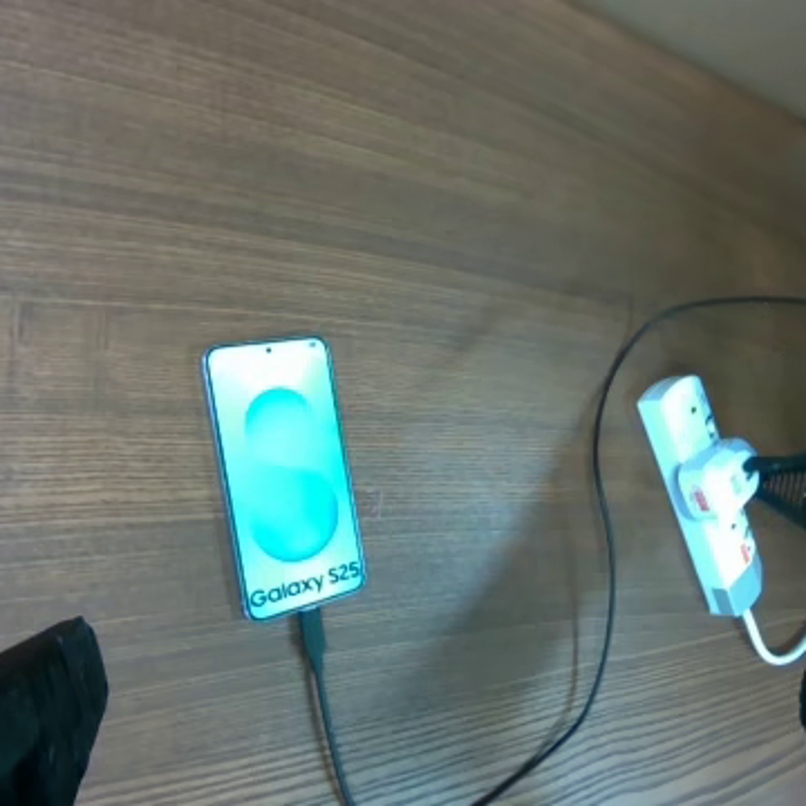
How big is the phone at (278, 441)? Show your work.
Physical size ≈ 14.3 cm
Opposite edges: (262, 340), (306, 605)
Size in the image = √((306 − 262)² + (605 − 340)²) = 269 px
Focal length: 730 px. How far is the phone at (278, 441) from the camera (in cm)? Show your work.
Depth = focal length × physical size ÷ size in the image = 730 × 14.3 ÷ 269 = 38.8 cm
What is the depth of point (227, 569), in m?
0.37
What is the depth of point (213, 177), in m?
0.38
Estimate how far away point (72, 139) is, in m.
0.34
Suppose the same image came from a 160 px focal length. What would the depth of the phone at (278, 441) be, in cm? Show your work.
Depth = focal length × physical size ÷ size in the image = 160 × 14.3 ÷ 269 = 8.5 cm
